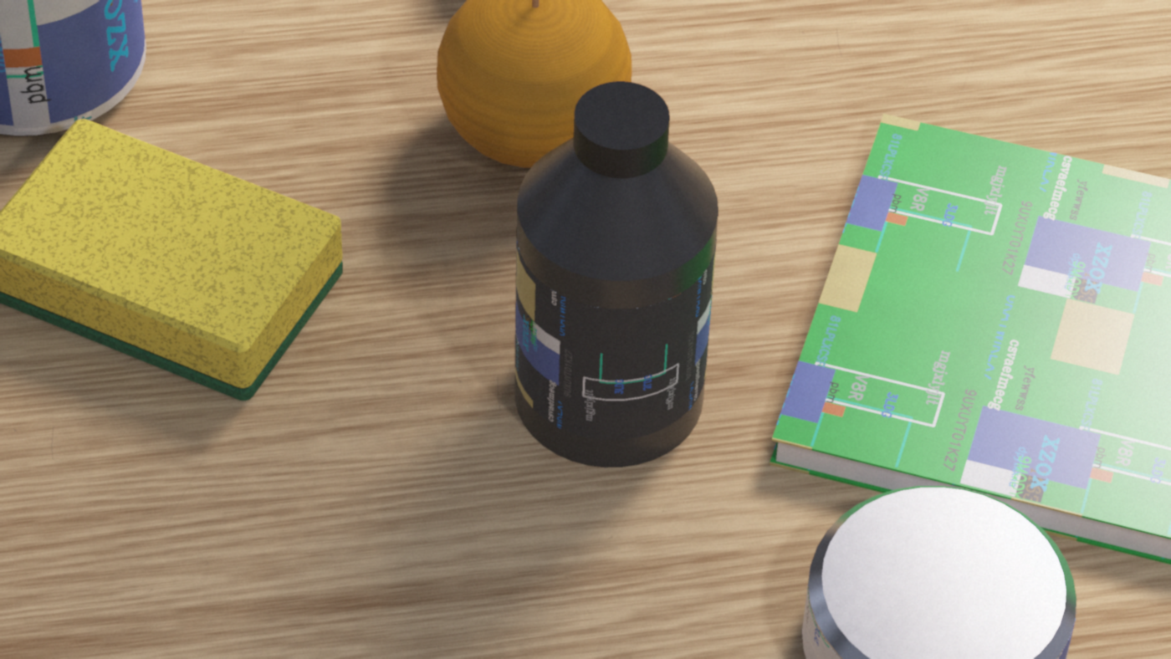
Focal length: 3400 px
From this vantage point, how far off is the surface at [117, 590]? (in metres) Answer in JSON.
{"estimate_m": 1.107}
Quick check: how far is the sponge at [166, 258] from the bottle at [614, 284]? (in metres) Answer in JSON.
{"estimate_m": 0.177}
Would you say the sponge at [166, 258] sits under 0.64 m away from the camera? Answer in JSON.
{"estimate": false}
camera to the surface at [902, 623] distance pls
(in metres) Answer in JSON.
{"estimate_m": 1.063}
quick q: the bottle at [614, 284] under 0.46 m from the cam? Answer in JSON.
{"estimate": false}
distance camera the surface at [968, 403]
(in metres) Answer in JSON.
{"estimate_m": 1.150}
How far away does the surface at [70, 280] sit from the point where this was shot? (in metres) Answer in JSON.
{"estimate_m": 1.158}
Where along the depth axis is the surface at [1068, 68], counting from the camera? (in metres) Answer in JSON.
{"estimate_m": 1.276}
